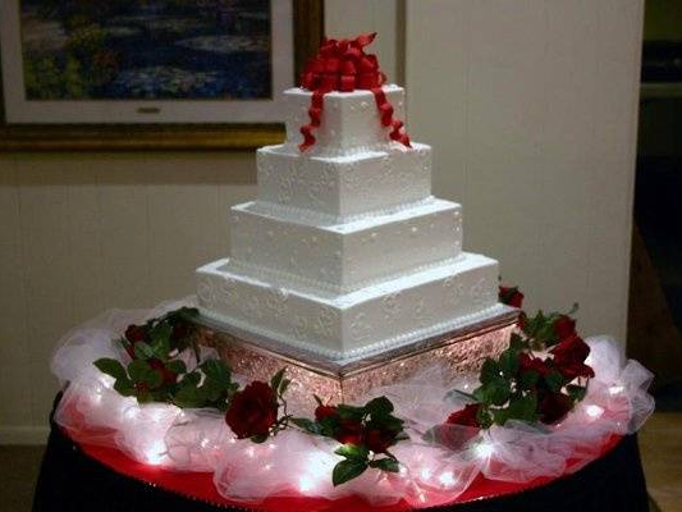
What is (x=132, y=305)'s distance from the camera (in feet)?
13.3

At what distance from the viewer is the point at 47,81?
3.83m

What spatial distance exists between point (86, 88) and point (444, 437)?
2.35 metres

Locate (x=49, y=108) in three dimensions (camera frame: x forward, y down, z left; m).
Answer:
(3.85, -0.56, 1.10)

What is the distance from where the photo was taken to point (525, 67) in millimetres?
3753

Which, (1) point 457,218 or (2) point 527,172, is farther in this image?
(2) point 527,172

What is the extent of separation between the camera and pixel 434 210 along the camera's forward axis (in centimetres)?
246

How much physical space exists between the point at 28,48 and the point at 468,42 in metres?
1.63

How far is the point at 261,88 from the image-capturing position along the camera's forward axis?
12.5ft

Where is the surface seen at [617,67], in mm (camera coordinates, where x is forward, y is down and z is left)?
(3757, -690, -1011)

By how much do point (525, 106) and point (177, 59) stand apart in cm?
130

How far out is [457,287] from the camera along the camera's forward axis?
97.0 inches

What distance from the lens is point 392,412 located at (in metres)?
2.06

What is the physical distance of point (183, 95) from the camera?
3.83 metres

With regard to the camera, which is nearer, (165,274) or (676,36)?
(165,274)

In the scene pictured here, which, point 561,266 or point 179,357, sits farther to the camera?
point 561,266

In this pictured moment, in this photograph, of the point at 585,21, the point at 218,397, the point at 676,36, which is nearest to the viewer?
the point at 218,397

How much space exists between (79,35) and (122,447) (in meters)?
2.09

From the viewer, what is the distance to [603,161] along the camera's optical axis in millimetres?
3827

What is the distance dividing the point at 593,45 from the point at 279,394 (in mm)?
2186

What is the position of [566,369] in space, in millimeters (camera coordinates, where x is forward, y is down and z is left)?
(2259, 249, -496)

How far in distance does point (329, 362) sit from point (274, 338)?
0.73 feet

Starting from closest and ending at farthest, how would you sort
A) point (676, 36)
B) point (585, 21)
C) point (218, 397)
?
point (218, 397)
point (585, 21)
point (676, 36)
